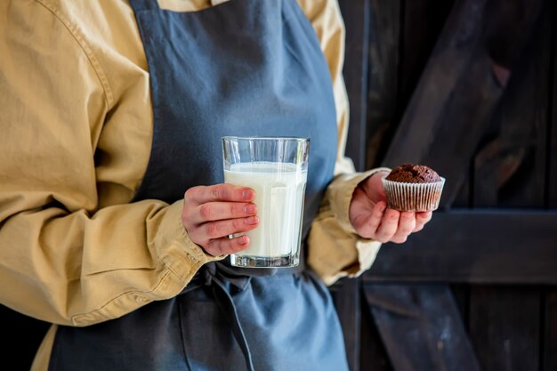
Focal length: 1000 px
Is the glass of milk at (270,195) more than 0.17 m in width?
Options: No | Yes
No
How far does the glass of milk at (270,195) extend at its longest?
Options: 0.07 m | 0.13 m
0.13 m
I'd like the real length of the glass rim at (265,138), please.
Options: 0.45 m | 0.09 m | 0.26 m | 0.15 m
0.09 m
